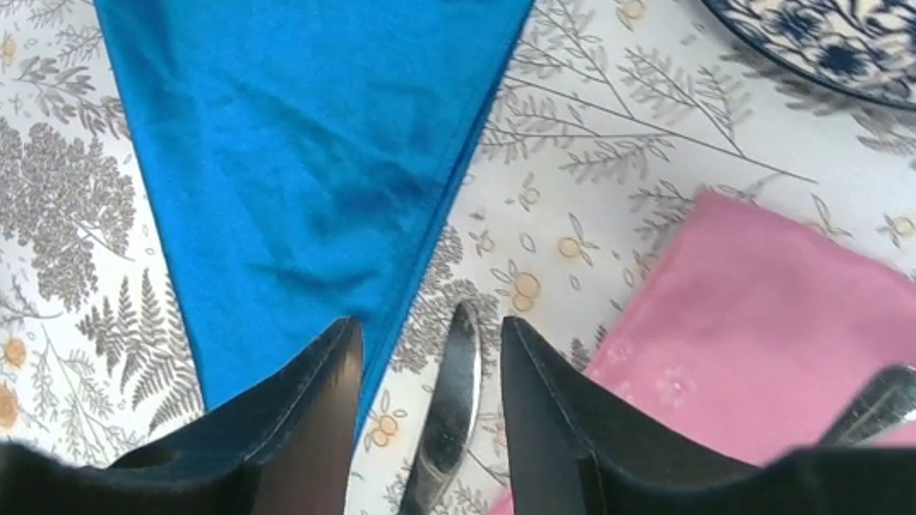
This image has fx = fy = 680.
Operator check: the silver knife at 456,397 left or right of TCP?
It's right for the silver knife at 456,397.
Relative to my gripper, is the napkin at 761,324 on the left or the right?
Right, that's it.
How far must I push the gripper forward so the fingertips line up with the napkin at 761,324? Round it.
5 cm or so.
The small spoon at 898,397 on the left side of the tool?
nope
How far forward until the jaws are level with the silver knife at 456,397? Round it.
Approximately 6 cm.
